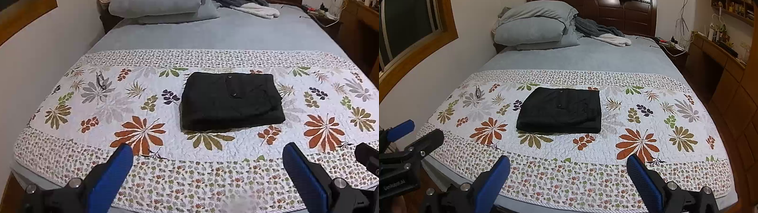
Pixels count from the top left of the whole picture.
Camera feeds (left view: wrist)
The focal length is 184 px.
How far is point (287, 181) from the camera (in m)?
0.413
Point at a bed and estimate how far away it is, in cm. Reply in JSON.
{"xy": [207, 33], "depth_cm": 111.2}
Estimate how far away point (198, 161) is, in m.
0.470
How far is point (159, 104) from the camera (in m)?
0.641
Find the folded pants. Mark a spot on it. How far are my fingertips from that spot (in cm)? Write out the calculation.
Where the fingertips would meet: pixel (207, 142), depth ≈ 13.1 cm
Folded pants: pixel (230, 101), depth ≈ 56.1 cm
Forward = object depth - fingertip depth = 56.1 - 13.1 = 43.0 cm
Right of the fingertips ≈ 7.1 cm
Down from the fingertips ≈ -1.4 cm
Total distance = √(forward² + right² + down²) = √(43.0² + 7.1² + (-1.4)²) = 43.6 cm
